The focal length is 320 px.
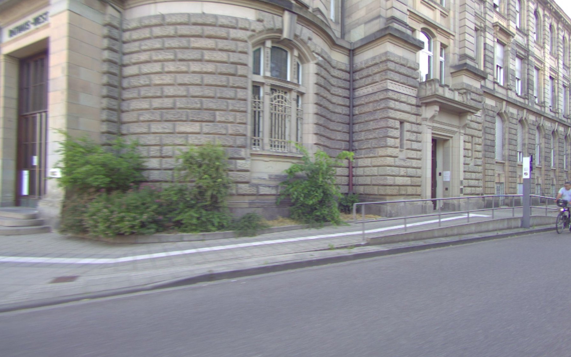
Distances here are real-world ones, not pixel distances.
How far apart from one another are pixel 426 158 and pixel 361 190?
307 centimetres

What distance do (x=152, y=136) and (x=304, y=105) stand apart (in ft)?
16.9

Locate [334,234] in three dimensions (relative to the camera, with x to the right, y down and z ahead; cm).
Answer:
(125, 135, 799)

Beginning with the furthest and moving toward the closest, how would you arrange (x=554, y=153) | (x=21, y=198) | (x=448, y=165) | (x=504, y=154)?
(x=554, y=153), (x=504, y=154), (x=448, y=165), (x=21, y=198)

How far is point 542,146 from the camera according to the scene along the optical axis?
25116mm

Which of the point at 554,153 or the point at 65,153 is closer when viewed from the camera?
the point at 65,153

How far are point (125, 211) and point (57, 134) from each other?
3438mm

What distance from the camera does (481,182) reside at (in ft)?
61.8

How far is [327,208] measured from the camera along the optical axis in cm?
992

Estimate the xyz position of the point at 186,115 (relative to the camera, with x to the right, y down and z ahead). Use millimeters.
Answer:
(-2917, -1789, 9257)

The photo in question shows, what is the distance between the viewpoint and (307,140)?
11134mm

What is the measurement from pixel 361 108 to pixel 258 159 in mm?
5102

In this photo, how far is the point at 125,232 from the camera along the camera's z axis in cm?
723

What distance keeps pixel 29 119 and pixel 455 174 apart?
56.4ft

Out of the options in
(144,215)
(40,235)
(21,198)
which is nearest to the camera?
(144,215)

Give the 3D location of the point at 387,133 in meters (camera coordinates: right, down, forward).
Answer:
(3.76, -1.59, 11.71)

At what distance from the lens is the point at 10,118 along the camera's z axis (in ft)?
35.8

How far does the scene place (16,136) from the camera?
11018 millimetres

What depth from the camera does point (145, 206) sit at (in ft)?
24.8

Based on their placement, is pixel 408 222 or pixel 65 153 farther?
pixel 408 222

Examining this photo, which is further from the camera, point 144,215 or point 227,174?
point 227,174

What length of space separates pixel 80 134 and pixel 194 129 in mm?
2935

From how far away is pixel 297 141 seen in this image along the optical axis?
11115mm
